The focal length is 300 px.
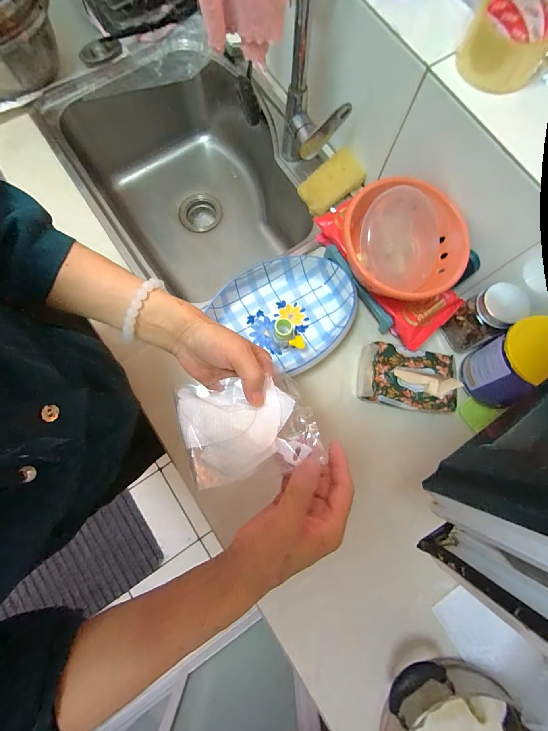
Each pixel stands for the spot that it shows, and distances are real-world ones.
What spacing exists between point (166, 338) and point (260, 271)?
0.25 meters

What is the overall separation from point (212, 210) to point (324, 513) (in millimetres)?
813

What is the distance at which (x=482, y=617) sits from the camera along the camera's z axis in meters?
0.42

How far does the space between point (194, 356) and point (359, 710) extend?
52.2 cm

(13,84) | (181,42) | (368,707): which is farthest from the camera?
(181,42)

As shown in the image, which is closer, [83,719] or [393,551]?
[83,719]

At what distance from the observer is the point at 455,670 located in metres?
0.40

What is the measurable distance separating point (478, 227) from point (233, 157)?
25.86 inches

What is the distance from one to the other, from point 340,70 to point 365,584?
0.79 metres

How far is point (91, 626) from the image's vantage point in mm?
269

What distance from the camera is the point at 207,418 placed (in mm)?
274

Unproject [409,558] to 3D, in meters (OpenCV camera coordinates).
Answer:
(0.202, 0.289, 0.452)

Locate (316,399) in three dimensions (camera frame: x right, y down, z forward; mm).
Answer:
(71, 55, 498)

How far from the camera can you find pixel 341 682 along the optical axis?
422mm

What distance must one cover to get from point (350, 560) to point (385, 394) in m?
0.26

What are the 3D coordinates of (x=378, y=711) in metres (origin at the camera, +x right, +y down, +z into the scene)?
(0.138, 0.456, 0.397)

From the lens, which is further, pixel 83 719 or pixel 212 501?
pixel 212 501

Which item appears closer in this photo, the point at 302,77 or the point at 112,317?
the point at 112,317

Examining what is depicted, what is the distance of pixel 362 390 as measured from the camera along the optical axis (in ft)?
1.57

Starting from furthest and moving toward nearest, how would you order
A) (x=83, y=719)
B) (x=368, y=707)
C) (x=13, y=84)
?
(x=13, y=84)
(x=368, y=707)
(x=83, y=719)

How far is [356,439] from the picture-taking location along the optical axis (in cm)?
47.8

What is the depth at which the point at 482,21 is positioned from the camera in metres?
0.32

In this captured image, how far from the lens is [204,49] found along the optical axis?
2.055 feet
